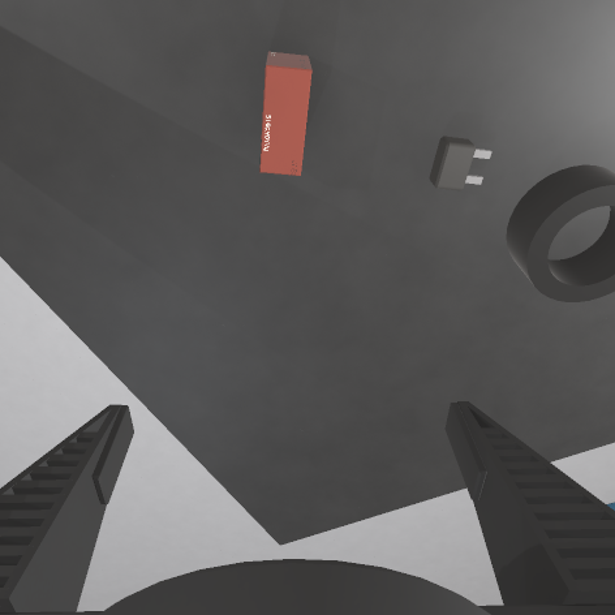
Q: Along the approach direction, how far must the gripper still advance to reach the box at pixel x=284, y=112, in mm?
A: Approximately 264 mm.
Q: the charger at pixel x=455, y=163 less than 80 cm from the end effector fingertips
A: yes
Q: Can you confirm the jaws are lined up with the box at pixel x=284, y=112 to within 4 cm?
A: yes
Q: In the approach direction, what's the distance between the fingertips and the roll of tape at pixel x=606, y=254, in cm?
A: 32 cm from the fingertips.
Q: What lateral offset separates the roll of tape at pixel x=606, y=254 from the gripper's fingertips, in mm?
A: 289 mm right to line up with the roll of tape at pixel x=606, y=254.
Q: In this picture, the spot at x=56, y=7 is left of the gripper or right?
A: From what I can see, left.
